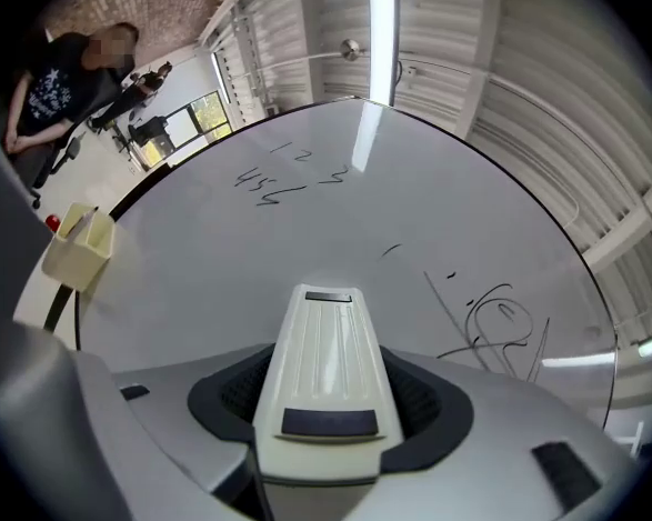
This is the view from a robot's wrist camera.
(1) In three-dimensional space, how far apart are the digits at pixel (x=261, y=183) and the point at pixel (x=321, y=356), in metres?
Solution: 0.210 metres
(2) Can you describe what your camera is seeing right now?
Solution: I see a glossy white board with black marks and scribbles on it, a cream-coloured piece with dark pads in front of it, a pale yellow container at the board's edge, and people in a room with a brick wall and white ribbed ceiling.
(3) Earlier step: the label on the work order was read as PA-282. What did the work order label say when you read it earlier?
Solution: The work order label said PA-282.
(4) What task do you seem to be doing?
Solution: I seem to be working at a marked whiteboard, perhaps to write on it or wipe it clean.
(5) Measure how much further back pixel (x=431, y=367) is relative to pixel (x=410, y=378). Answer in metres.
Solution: 0.048 metres
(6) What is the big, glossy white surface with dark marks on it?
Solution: A whiteboard
